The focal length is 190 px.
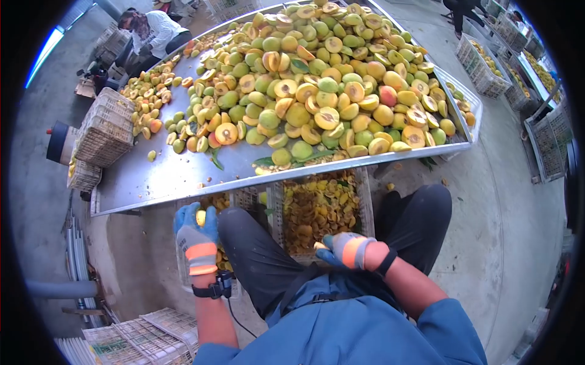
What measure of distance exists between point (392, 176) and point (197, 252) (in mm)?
898

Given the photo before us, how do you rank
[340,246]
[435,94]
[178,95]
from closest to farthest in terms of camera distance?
1. [340,246]
2. [435,94]
3. [178,95]

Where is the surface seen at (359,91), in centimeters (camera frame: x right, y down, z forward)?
(18.3, -27.2, 45.9)

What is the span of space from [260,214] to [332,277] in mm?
580

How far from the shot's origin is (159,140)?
2.426ft

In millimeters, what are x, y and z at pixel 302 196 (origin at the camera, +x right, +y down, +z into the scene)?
(34, 39, 813)

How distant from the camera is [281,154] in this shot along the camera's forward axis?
53.1 centimetres

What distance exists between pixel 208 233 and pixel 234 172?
0.897 feet

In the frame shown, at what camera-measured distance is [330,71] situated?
1.709 ft

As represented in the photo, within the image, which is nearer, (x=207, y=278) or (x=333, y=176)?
(x=207, y=278)

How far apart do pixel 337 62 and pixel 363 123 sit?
0.948 feet

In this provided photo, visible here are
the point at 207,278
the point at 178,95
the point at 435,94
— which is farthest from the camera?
the point at 178,95

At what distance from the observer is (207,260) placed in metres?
0.338

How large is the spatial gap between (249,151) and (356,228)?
0.523 meters

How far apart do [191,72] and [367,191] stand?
112.8 centimetres

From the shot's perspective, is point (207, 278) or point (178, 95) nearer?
point (207, 278)

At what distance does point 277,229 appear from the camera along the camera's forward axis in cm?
69.2

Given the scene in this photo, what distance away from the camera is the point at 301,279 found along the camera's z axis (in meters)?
0.486

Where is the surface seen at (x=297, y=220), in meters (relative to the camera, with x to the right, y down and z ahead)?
(0.013, 0.134, 0.752)

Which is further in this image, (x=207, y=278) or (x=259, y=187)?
(x=259, y=187)

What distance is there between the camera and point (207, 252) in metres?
0.352

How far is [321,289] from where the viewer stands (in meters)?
0.415

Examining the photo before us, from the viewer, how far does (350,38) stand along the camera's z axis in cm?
50.9
